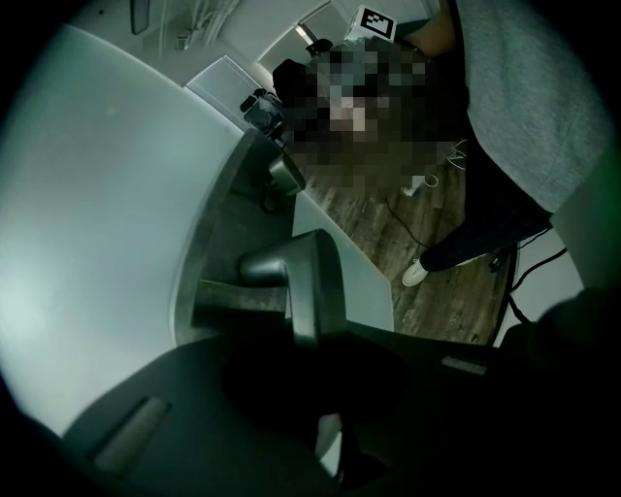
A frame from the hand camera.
**Question:** Can you tell if point x=336, y=190 is closer to the camera than point x=256, y=121?
**Answer:** Yes.

**Question:** Please tell me the depth of point x=382, y=241 as seen from the camera.
**Answer:** 0.98 m.

**Question:** Tell me how far into the scene point x=424, y=264 sits, measured from the camera.
**Answer:** 0.72 m.

**Question:** Which has more distance from the camera: point x=257, y=112 or point x=411, y=328?
**Answer:** Point x=257, y=112.

**Question:** Find the distance between point x=353, y=207 and the camera.
**Answer:** 1.22 m.

**Question:** Based on this photo, what's the distance between point x=424, y=264 and point x=411, y=328?
**Answer:** 0.39 m.

